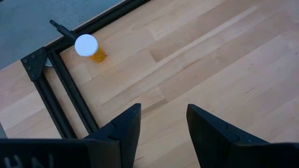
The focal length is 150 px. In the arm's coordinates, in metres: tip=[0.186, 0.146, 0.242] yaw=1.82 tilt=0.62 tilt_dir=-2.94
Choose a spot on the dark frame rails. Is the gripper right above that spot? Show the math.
Dark frame rails: pixel (70, 88)
Going straight down, the gripper lands at: (152, 123)
Gap right in the image ≈ -0.185 m
Gap up in the image ≈ 0.074 m
Image right, in the arm's axes = (cos(yaw), sin(yaw)) = (cos(1.82), sin(1.82)) = (-0.247, 0.969)
Image up, in the arm's axes = (-sin(yaw), cos(yaw)) = (-0.969, -0.247)
Move = gap right * image right + gap up * image up = -0.185 * (-0.247, 0.969) + 0.074 * (-0.969, -0.247) = (-0.026, -0.198) m
Goal = tip + move = (0.186, 0.146) + (-0.026, -0.198) = (0.160, -0.052) m
Distance to move = sqrt((-0.026)^2 + (-0.198)^2) = 0.200 m
Lined up (within 0.02 m)? 0.200 >= 0.02, so no
